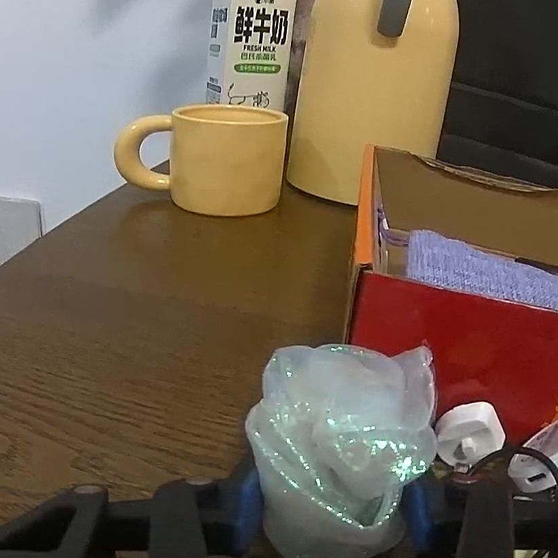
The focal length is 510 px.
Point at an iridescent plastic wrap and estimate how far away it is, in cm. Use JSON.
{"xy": [338, 429], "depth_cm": 12.2}
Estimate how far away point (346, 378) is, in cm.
13.4
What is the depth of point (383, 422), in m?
0.125
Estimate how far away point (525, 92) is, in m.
0.497
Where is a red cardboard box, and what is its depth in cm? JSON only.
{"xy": [539, 364], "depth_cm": 18.0}
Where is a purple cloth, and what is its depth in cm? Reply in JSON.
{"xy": [444, 263], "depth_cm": 24.5}
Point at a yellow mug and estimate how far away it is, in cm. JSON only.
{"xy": [225, 149], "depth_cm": 35.9}
